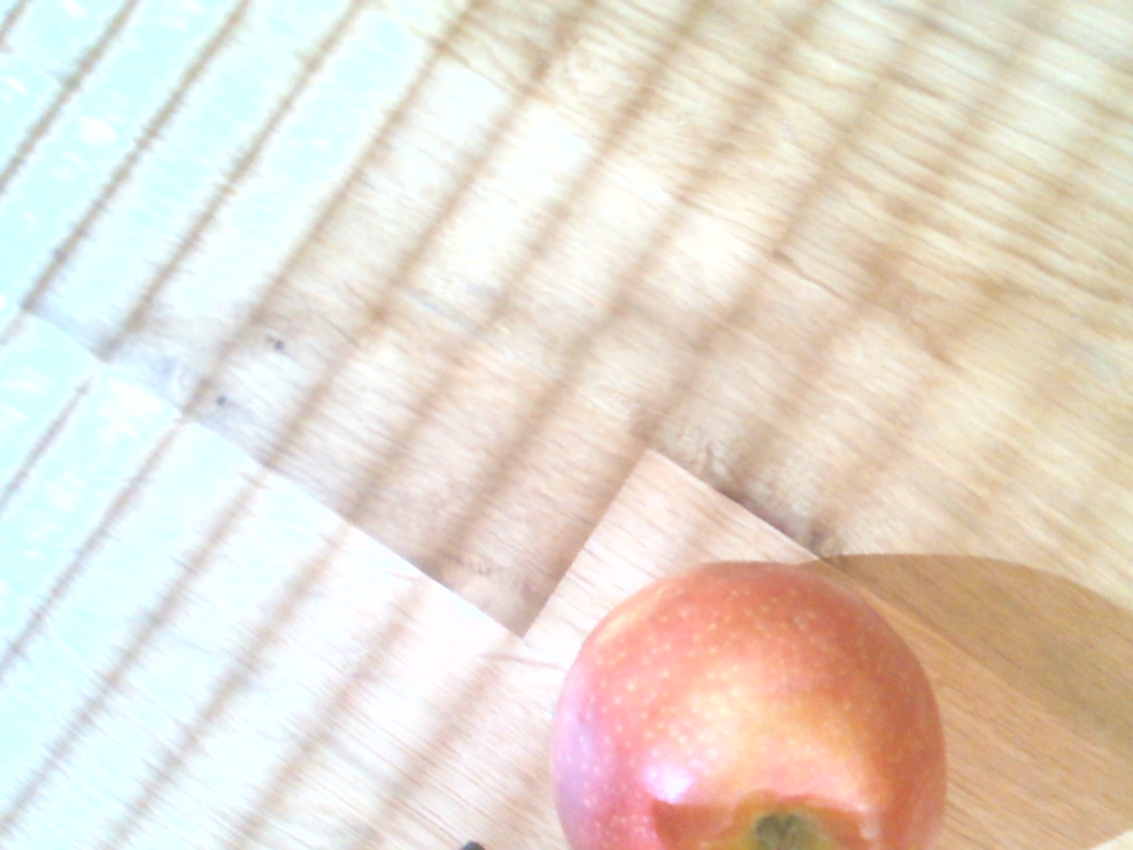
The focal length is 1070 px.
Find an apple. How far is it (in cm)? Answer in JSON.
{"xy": [746, 709], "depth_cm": 16.1}
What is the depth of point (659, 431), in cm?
23.3
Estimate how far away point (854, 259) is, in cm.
23.3
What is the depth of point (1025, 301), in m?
0.231
